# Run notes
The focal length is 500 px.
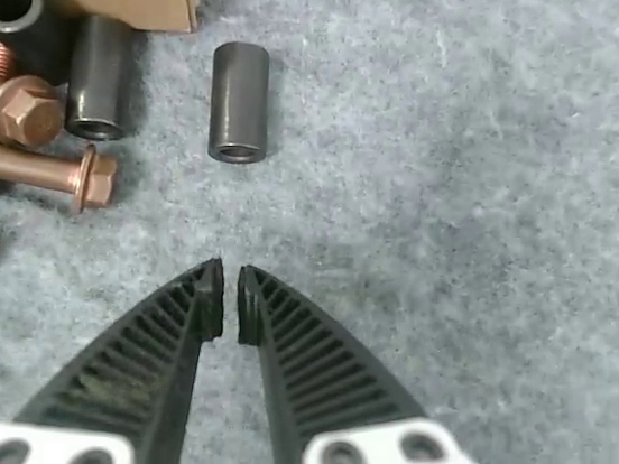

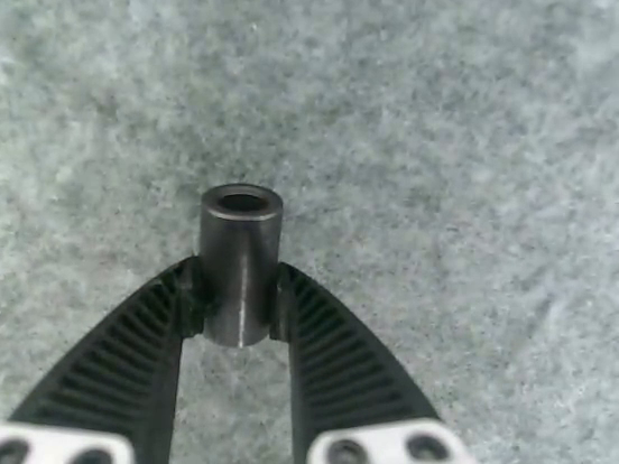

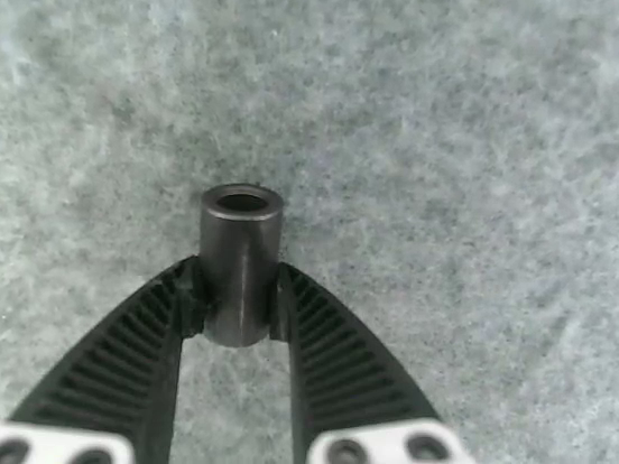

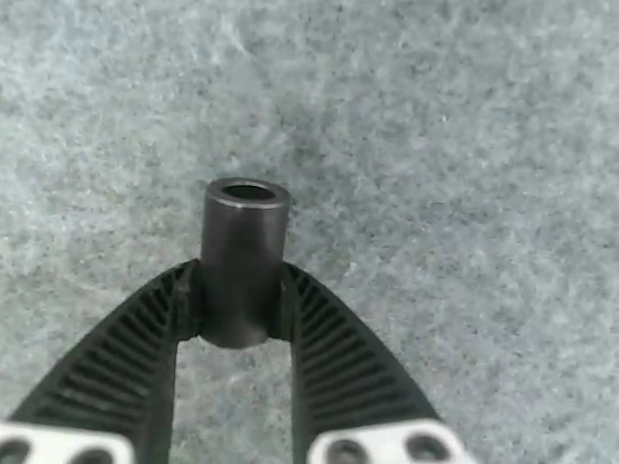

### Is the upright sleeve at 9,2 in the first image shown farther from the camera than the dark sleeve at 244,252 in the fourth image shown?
Yep

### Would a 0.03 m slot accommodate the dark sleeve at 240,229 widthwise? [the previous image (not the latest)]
Yep

